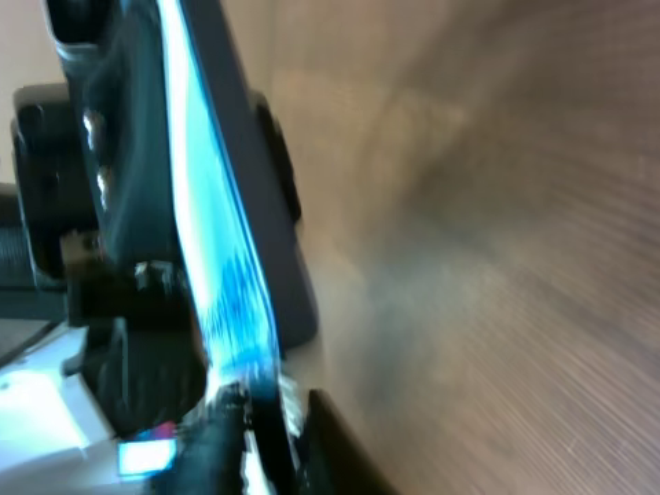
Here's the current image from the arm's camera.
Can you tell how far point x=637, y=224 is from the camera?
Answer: Around 18.1 centimeters.
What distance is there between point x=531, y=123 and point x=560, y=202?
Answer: approx 4.3 centimeters
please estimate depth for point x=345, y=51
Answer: 43.6 centimeters, roughly.
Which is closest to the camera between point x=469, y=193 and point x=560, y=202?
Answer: Point x=560, y=202, I think.
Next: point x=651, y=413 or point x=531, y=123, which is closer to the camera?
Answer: That would be point x=651, y=413.
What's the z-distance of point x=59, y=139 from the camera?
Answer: Somewhere near 14.7 centimeters.
